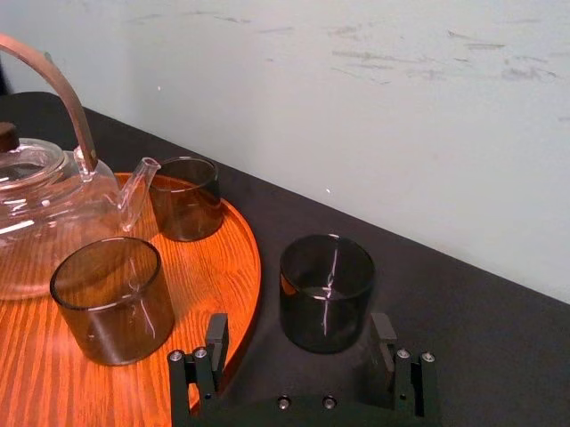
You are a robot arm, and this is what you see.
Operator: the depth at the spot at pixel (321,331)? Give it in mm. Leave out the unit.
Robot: 236
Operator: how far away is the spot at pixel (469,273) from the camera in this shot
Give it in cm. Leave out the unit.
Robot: 32.7
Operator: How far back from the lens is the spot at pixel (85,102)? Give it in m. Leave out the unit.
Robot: 0.698
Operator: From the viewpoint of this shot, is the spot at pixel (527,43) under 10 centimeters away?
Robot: Nope.
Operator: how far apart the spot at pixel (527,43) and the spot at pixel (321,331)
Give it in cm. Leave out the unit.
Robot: 24.6
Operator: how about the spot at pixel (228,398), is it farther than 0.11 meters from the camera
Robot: Yep.
